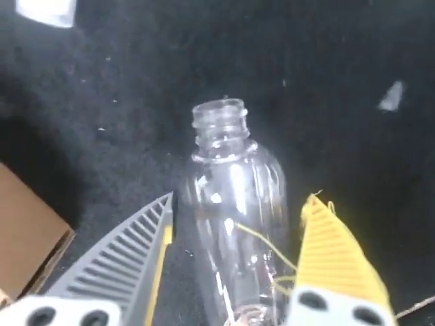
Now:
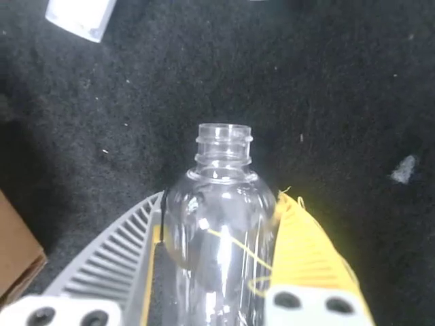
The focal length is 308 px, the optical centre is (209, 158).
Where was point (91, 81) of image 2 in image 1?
[75, 65]
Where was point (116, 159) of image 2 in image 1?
[115, 135]
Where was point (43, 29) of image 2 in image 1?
[18, 25]
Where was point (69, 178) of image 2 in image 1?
[77, 159]
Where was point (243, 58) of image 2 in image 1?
[213, 14]
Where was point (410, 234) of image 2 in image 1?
[407, 159]
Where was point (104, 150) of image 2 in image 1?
[101, 128]
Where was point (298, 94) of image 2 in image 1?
[274, 39]
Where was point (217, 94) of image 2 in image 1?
[194, 55]
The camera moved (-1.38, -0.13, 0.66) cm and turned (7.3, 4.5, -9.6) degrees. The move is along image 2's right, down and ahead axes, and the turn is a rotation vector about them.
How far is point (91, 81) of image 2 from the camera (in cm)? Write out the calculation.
In image 1: (75, 65)
Lens distortion: small
With the camera's turn undone = (75, 65) rotated by (-7.3, -4.5, 9.6) degrees = (65, 81)
Disparity in x = 65 − 91 = -26 px
Pixels from centre = 65 − 209 = -144 px
Depth = (focal length × move right − pixels from centre × move ahead) ÷ disparity = (308 × (-1.38) − (-144) × 0.66) ÷ (-26) = (-425.04 − (-95.04)) ÷ (-26) = -330 ÷ (-26) = 12.7 cm
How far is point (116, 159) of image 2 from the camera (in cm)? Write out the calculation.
In image 1: (115, 135)
Lens distortion: small
With the camera's turn undone = (115, 135) rotated by (-7.3, -4.5, 9.6) degrees = (90, 156)
Disparity in x = 90 − 116 = -26 px
Pixels from centre = 90 − 209 = -119 px
Depth = (focal length × move right − pixels from centre × move ahead) ÷ disparity = (308 × (-1.38) − (-119) × 0.66) ÷ (-26) = (-425.04 − (-78.54)) ÷ (-26) = -346.5 ÷ (-26) = 13.3 cm
